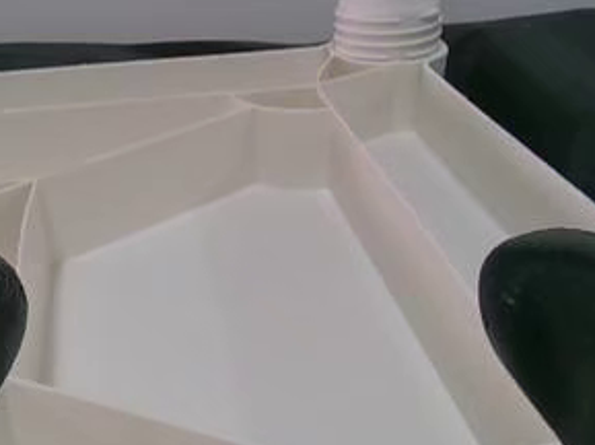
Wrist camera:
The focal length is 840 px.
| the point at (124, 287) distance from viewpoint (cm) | 25.4 |
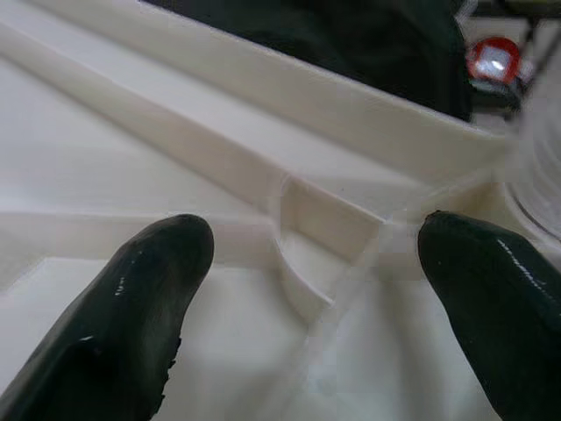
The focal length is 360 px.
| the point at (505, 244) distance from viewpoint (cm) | 6.7 |
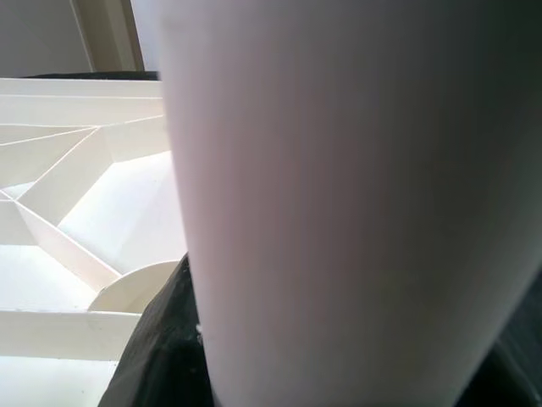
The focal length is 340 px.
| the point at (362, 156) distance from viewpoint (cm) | 4.2 |
